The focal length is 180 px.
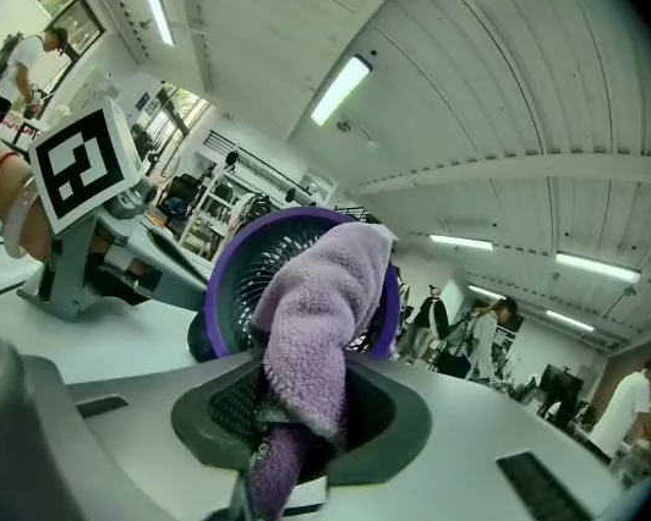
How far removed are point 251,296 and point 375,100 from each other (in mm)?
2668

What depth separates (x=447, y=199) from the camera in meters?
2.85

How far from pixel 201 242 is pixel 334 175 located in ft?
10.04

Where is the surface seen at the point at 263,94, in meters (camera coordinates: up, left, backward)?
(2.796, 0.958, -2.342)

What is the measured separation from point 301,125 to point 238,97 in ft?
4.67

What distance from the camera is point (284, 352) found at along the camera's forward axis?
0.07 metres

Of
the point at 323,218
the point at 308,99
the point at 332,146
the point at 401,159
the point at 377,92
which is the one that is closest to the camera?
the point at 323,218

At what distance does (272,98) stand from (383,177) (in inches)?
96.85

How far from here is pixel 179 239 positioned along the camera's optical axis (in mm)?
2689

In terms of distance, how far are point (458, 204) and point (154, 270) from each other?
3.71 m

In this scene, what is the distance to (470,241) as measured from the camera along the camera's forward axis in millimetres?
2841

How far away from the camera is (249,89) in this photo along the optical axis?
7.576 feet

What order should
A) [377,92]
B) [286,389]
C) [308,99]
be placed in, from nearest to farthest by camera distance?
[286,389] < [377,92] < [308,99]

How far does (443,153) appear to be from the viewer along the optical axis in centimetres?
204.6

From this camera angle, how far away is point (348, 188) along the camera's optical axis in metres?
4.08

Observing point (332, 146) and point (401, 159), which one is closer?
point (401, 159)

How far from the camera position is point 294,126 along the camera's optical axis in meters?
2.74

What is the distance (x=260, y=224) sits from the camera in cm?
15.3

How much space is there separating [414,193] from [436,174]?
0.88 meters

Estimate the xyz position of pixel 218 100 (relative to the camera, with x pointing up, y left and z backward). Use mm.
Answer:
(3238, 2055, -2605)

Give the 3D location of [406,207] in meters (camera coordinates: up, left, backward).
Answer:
(1.152, -1.797, -3.853)

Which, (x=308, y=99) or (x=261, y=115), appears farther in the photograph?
(x=261, y=115)

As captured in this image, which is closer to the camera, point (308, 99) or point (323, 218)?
point (323, 218)
